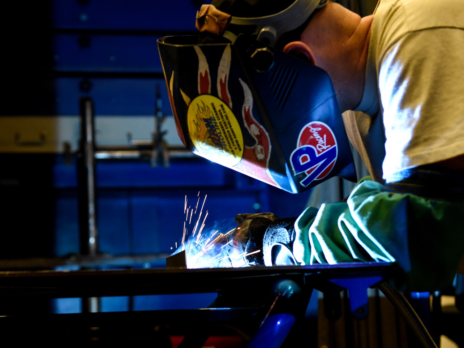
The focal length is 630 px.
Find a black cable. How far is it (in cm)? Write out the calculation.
Location: (407, 314)
Edge pixels: (382, 281), (433, 347)
Size in pixels = √((433 − 382)² + (347 − 281)²) = 83 px
True size ≈ 18.7 cm
Depth = focal length × true size ÷ size in pixels = 630 × 18.7 ÷ 83 = 141.9 cm
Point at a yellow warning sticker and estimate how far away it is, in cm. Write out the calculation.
Location: (214, 131)
Edge pixels: (196, 96), (234, 165)
Size in pixels = √((234 − 196)² + (165 − 96)²) = 79 px
True size ≈ 17.3 cm
Depth = focal length × true size ÷ size in pixels = 630 × 17.3 ÷ 79 = 138.0 cm
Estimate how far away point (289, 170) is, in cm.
134.2
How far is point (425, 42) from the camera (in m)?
1.254
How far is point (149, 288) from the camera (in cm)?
117.2
